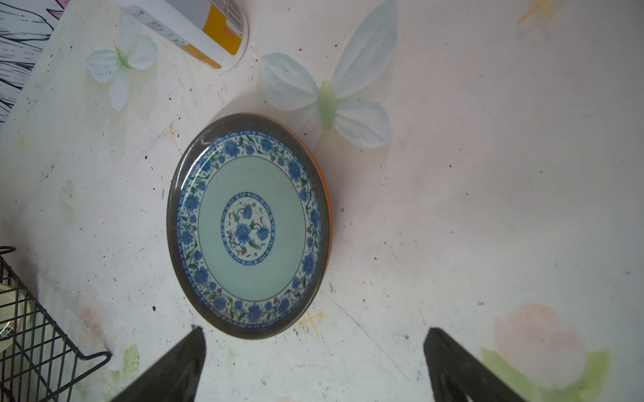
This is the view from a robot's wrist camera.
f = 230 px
* **range to the spot at pixel (105,244) (mm):** 276
* **shallower of the blue plate at (251,226) and the spot at pixel (77,245):** blue plate at (251,226)
* **sensor-to-spot at pixel (535,199) distance (mm):** 125
* **lens-to-spot at pixel (317,386) distance (mm):** 184
* **the spot at pixel (287,312) z distance from camera (mm):** 153
* **the spot at pixel (297,133) depth (mm):** 175
* **sensor-to-spot at pixel (297,289) distance (mm):** 155
